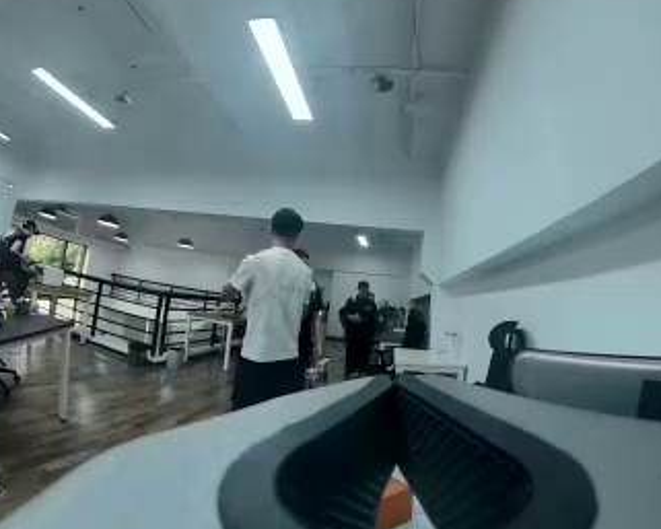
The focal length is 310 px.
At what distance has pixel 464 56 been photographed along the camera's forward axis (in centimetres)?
207.0

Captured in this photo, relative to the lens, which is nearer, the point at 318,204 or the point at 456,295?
the point at 456,295

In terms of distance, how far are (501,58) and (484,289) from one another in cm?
160.7

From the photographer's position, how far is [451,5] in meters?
1.635

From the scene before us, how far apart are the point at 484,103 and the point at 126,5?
10.744 feet

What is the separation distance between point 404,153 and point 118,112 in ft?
13.791

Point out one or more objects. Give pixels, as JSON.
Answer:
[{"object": "orange box", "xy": [392, 505]}]

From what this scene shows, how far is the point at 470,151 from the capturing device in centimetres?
216.0

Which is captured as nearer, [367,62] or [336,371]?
[367,62]

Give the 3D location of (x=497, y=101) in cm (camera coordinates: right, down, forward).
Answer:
(96.2, -95.3, 149.6)

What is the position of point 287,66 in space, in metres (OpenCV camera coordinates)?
(-0.373, -1.498, 2.111)

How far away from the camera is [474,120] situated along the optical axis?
205.4cm

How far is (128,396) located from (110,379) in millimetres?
505

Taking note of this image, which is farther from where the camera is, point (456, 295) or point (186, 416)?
point (456, 295)

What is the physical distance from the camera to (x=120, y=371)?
336.4 centimetres

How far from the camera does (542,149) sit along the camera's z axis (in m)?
0.969

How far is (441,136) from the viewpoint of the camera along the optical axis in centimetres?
326.1

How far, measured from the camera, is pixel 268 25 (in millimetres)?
1692
